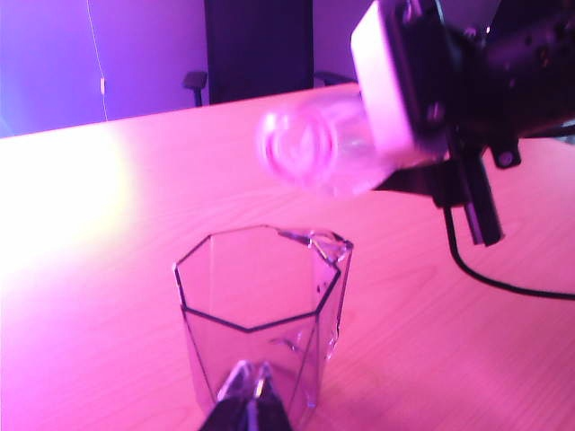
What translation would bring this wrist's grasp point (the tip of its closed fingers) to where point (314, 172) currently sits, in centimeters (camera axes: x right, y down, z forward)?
(1.8, -5.9, 9.7)

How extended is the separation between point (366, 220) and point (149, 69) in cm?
166.0

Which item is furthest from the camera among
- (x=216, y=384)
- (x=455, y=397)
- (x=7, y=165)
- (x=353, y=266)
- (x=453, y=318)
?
(x=7, y=165)

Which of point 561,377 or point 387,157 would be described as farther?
point 561,377

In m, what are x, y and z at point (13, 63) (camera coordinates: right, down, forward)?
(-1.040, -0.568, 1.508)

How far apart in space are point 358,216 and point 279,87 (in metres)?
1.452

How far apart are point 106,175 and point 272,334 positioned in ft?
1.407

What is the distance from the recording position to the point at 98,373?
26.6 cm

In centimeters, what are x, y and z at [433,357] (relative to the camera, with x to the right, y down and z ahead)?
(9.6, 9.8, 28.5)

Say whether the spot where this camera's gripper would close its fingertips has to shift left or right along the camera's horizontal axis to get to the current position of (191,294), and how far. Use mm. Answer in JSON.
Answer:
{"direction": "left", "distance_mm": 43}

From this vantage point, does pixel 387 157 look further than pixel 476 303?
No

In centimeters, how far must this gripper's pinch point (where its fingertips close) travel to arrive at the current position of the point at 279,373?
10.1

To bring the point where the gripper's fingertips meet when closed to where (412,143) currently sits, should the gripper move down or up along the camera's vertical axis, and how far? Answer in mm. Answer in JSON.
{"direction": "up", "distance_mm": 71}

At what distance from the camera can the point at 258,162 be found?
22.51 inches

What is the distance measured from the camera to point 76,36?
62.54 inches

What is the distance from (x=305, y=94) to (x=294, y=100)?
0.181 ft

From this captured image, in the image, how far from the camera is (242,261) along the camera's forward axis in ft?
0.775

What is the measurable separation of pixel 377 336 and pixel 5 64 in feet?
5.784

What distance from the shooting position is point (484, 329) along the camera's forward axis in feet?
1.017

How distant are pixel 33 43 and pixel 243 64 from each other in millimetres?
781

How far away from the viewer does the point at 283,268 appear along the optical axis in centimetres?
24.0

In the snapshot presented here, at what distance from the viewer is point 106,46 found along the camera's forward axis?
1.663 meters

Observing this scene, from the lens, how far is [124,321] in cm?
30.5

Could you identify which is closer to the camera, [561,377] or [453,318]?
[561,377]

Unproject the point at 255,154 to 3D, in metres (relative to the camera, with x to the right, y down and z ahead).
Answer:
(-0.058, -0.090, 0.595)

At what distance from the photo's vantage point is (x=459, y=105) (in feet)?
0.666

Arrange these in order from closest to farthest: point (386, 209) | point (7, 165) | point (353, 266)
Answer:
point (353, 266) < point (386, 209) < point (7, 165)
